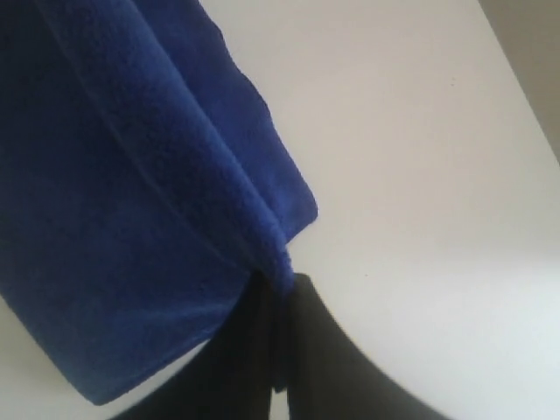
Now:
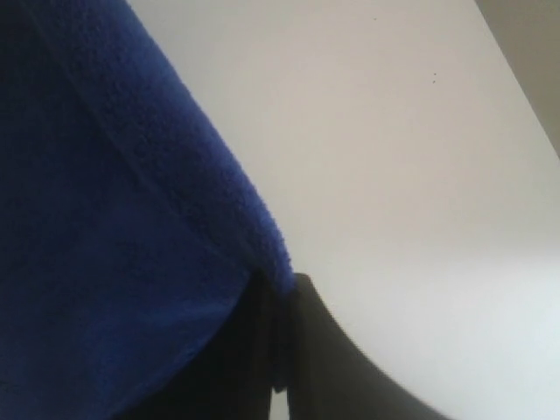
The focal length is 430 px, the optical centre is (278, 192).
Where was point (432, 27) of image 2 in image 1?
[450, 42]
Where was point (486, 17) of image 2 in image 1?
[495, 35]
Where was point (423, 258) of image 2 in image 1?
[439, 223]
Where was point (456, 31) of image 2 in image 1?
[469, 46]
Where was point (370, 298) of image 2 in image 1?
[397, 248]
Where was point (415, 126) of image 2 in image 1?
[435, 119]
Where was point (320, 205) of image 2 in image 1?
[361, 173]
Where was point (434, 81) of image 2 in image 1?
[451, 85]
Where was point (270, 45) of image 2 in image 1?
[327, 49]
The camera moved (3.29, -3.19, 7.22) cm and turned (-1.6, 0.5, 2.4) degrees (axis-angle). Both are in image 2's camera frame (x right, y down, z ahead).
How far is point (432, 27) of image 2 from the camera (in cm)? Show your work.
Match in image 1: (450, 42)
Lens distortion: small
With the camera's turn undone = (450, 42) rotated by (1.6, -0.5, -2.4) degrees = (441, 22)
Parallax in x = 441 − 432 = 9 px, too small to triangulate
Estimated depth ≈ 30.8 cm
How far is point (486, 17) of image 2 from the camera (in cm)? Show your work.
Match in image 1: (495, 35)
Lens distortion: small
With the camera's turn undone = (495, 35) rotated by (1.6, -0.5, -2.4) degrees = (486, 13)
Parallax in y = 13 − 17 = -4 px, too small to triangulate
Estimated depth ≈ 33.9 cm
